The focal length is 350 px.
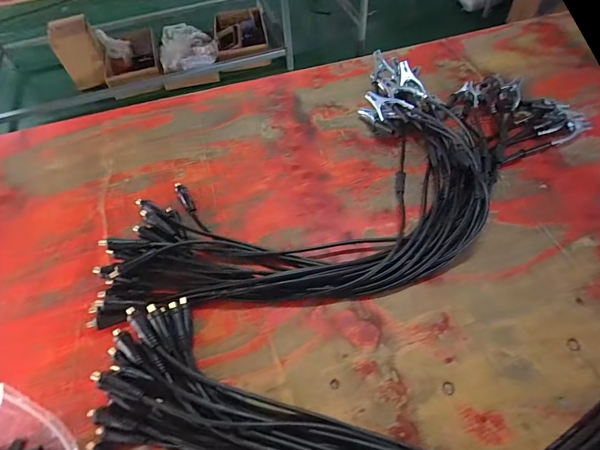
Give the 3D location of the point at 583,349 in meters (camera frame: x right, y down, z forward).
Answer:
(0.480, 0.211, 0.596)

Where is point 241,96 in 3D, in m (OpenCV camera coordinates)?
(-0.176, -0.383, 1.054)

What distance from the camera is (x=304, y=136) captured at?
981 mm

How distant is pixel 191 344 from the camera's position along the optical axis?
2.136 feet

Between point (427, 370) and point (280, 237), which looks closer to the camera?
point (427, 370)

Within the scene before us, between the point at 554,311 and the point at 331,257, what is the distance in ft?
1.385

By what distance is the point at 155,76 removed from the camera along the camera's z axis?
7.812 ft

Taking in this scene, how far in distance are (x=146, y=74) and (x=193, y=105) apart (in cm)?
163.0

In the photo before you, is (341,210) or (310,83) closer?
(341,210)

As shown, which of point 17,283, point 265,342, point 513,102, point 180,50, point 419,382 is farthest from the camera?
point 180,50

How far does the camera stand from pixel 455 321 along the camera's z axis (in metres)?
0.650

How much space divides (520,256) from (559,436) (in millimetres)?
319

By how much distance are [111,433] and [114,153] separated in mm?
715

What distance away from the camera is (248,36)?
2594mm

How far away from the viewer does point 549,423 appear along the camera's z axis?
55.2cm

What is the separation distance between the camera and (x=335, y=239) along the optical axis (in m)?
0.754

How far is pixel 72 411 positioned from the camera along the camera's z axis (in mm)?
612

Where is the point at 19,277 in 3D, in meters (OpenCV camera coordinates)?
(-0.629, 0.117, 0.783)

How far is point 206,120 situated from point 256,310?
60.7 centimetres

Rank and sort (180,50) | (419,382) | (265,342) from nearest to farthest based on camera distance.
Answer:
(419,382)
(265,342)
(180,50)

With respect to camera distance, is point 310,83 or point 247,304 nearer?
point 247,304

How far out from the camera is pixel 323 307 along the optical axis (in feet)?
2.307

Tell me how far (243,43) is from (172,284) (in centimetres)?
233.7
